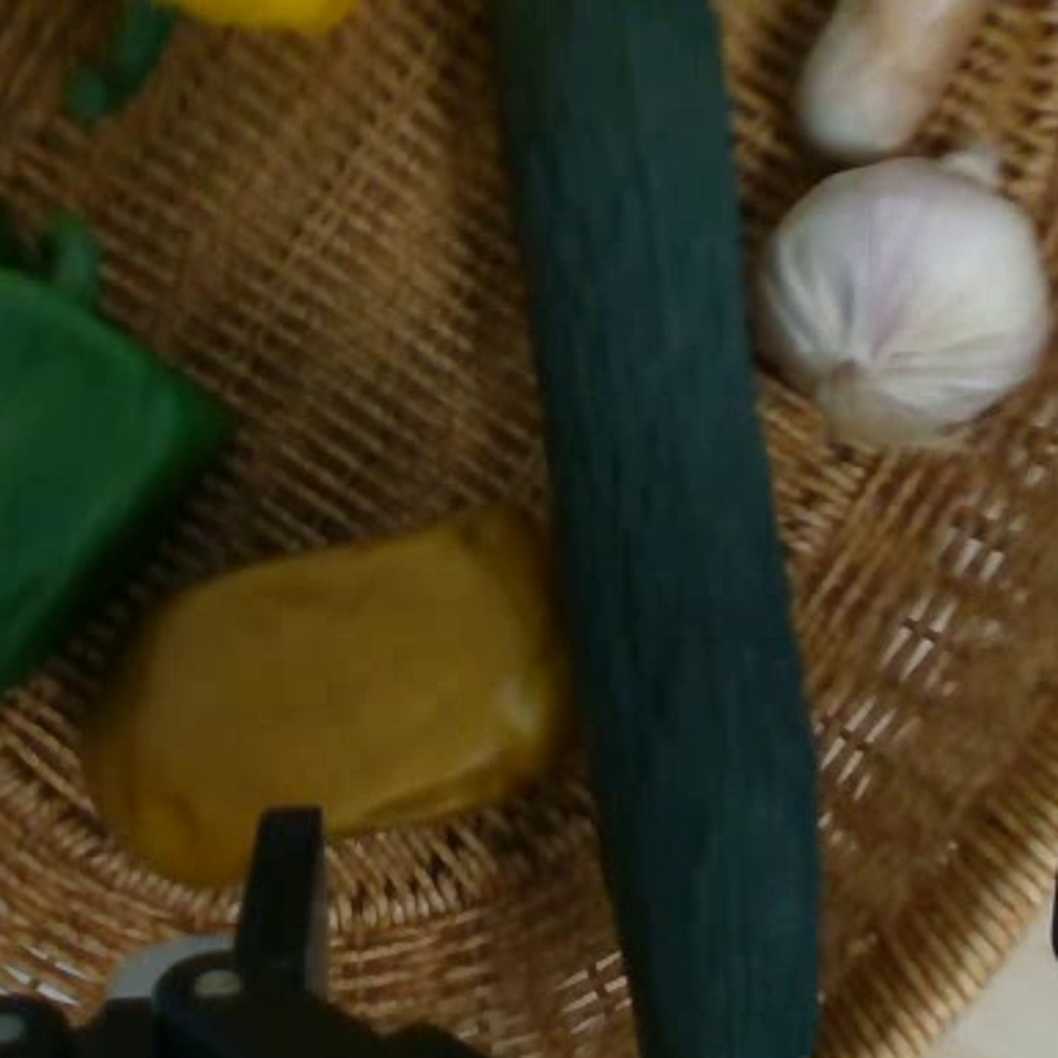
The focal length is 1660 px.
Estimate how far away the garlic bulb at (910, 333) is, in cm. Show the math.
Actual size ≈ 5.1 cm
Edges: (862, 165), (942, 445)
Size in pixels = sqrt((942 - 862)^2 + (445 - 165)^2) = 291 px
Depth = focal length * actual size / size in pixels = 1660 * 5.1 / 291 = 29.1 cm
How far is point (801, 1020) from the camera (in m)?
0.24
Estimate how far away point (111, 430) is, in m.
0.27
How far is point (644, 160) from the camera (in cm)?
27.6
